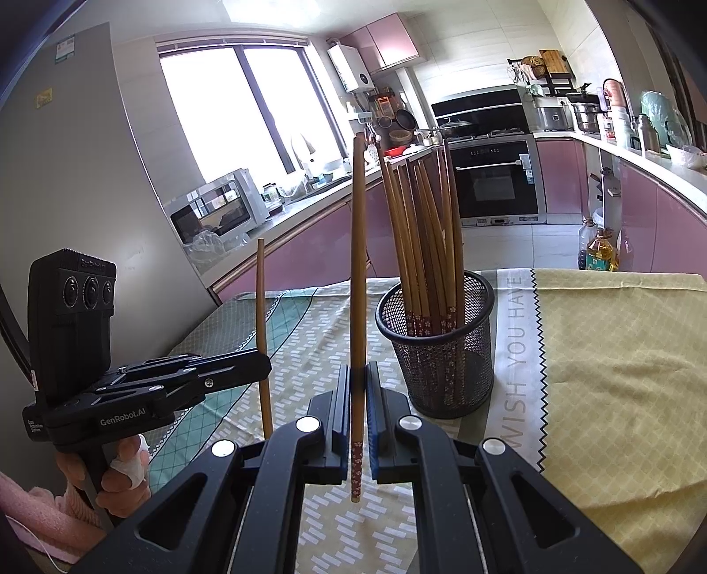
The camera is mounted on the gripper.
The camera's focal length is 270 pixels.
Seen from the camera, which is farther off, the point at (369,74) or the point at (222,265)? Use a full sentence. Of the point at (369,74) and the point at (222,265), the more distant from the viewpoint is the point at (369,74).
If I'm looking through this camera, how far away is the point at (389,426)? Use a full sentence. The camera is separated from the point at (389,426) by 0.080 m.
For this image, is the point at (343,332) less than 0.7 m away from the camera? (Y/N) Y.
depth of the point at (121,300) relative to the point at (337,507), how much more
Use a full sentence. The depth of the point at (121,300) exceeds that of the point at (337,507) by 0.257 m.
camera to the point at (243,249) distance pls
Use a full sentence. The distance between the lens and the point at (243,249) is 0.776 m.
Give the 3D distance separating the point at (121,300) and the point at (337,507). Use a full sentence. distance from the point at (121,300) to the point at (337,507) is roughly 0.585 m
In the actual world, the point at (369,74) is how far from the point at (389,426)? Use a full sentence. The distance of the point at (369,74) from the point at (389,426) is about 2.997 m.
